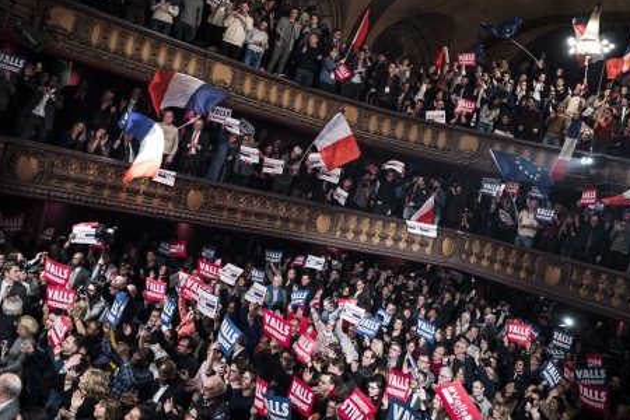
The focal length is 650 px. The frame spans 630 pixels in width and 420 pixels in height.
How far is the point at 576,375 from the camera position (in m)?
10.0

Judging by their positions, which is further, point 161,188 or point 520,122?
point 520,122

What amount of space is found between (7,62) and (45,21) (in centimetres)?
149

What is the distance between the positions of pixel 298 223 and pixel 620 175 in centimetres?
791

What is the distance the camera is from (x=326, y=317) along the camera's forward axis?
1213 cm

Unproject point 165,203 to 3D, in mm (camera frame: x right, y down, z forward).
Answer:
(-3076, -134, 13520)

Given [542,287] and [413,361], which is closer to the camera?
[413,361]

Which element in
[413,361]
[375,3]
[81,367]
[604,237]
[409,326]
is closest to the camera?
[81,367]

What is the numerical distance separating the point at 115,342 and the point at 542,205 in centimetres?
1222

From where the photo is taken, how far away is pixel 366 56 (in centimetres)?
1658

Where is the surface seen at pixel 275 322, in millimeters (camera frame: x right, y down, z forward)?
(-566, 1602, 9357)

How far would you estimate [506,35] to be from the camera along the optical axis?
1829cm

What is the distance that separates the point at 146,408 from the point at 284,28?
37.1ft

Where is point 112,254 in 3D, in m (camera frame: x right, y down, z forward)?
(-4.65, 1.01, 15.14)

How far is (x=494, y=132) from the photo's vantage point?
18.0m

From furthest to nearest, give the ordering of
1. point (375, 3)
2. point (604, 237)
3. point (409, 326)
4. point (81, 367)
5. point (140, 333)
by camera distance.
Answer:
point (375, 3), point (604, 237), point (409, 326), point (140, 333), point (81, 367)

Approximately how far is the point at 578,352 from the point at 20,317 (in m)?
11.7

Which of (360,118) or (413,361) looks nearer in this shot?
(413,361)

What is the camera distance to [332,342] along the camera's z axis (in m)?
9.93

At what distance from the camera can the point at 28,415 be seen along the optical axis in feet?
15.3

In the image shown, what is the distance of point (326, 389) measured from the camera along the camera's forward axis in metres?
7.57

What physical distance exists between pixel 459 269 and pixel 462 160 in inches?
122

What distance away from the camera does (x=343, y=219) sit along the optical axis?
16853mm
